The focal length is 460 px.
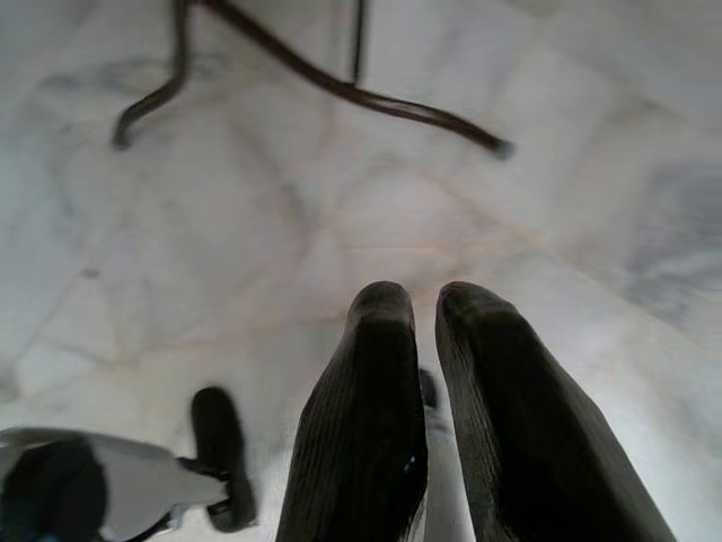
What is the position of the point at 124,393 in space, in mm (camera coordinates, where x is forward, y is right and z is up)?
(693, -360, -195)

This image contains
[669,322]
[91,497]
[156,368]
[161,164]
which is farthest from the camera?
[161,164]

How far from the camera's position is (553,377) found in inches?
2.53

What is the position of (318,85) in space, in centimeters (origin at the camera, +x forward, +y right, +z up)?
(54.2, -4.8, 21.8)

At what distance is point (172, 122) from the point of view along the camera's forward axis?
822 millimetres

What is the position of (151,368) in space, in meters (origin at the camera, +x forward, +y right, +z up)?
(0.692, -0.317, -0.156)

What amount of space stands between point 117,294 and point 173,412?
8.87 inches

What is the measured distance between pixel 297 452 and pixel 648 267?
25.88 inches

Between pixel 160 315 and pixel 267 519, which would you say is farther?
pixel 160 315

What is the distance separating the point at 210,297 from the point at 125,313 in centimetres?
15.2

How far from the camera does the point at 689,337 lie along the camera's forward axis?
0.57 metres

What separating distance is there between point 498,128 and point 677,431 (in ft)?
1.54

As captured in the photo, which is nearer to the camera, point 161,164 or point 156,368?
point 156,368

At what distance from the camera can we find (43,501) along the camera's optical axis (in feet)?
0.93

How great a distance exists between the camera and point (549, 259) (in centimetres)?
61.7

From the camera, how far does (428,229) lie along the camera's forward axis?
65.2 cm

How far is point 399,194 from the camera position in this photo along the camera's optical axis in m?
0.67

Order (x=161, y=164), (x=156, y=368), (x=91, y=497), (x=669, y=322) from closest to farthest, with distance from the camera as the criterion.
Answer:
(x=91, y=497), (x=669, y=322), (x=156, y=368), (x=161, y=164)

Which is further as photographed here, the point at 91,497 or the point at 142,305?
the point at 142,305

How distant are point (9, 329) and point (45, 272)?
4.37 inches

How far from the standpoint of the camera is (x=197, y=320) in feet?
2.28

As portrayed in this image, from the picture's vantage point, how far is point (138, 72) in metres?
0.84

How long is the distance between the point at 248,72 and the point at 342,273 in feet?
1.41
